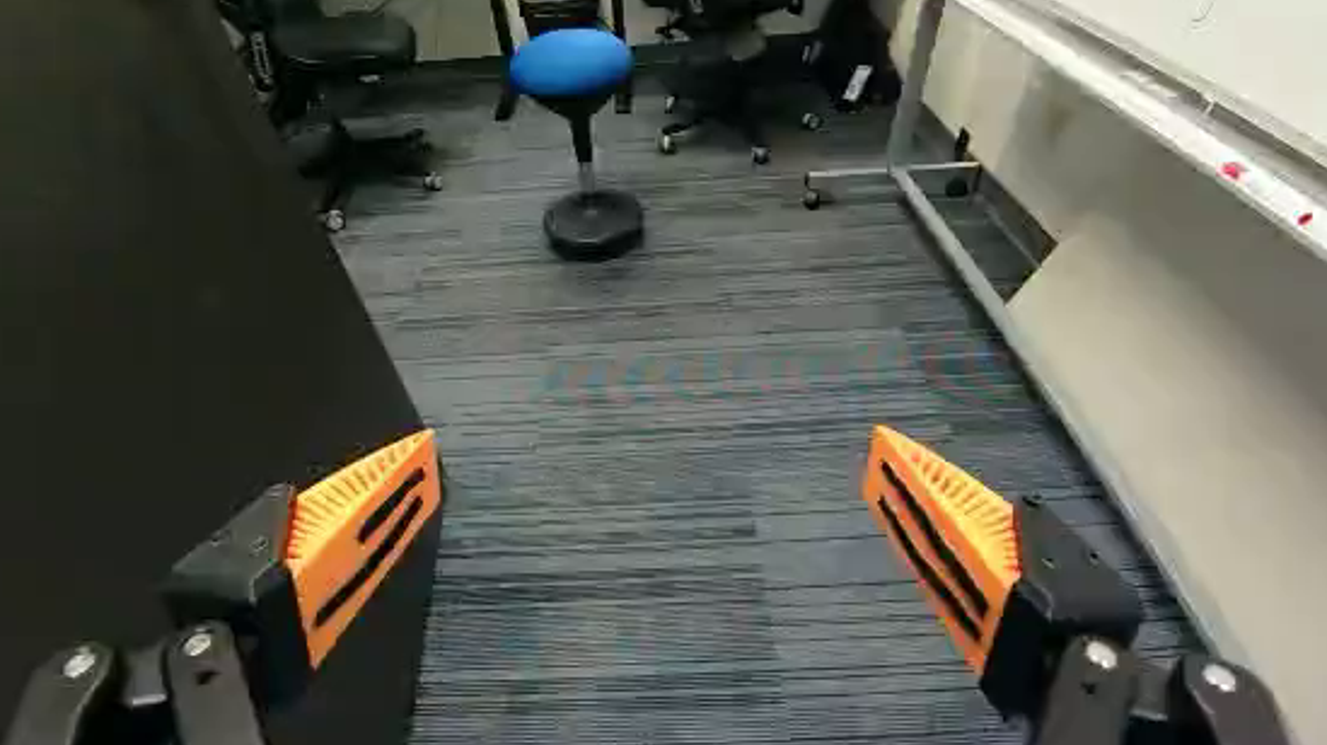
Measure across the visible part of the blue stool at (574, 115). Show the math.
Physical span ≈ 60.9 cm
Opposite edges: (569, 29), (583, 256)
Span in pixels = √((583 - 569)² + (256 - 29)²) = 227 px
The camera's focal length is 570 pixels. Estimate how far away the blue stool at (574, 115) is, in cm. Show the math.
Distance from the camera = focal length × physical span / span in pixels = 570 × 60.9 / 227 = 152.9 cm
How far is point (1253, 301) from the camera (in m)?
0.86
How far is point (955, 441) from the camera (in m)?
1.22
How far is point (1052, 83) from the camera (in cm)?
149.5
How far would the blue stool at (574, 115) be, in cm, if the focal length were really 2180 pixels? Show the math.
Distance from the camera = focal length × physical span / span in pixels = 2180 × 60.9 / 227 = 584.9 cm
